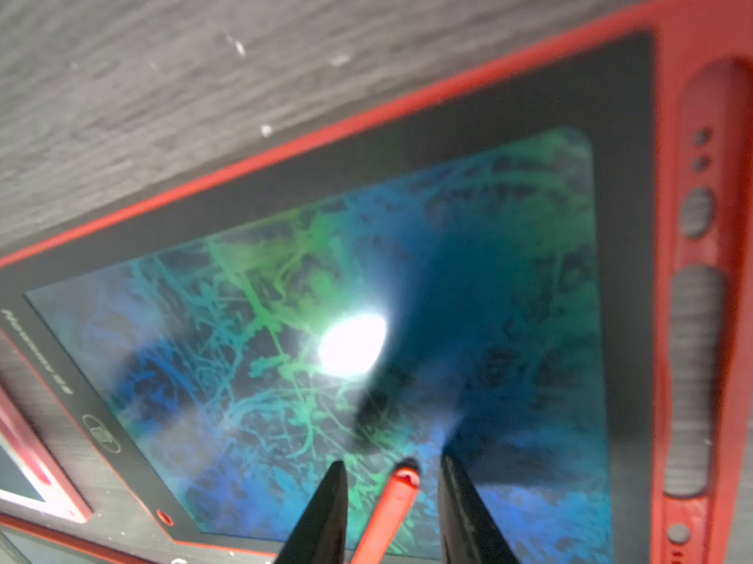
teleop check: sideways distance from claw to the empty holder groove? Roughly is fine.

Right 2 in

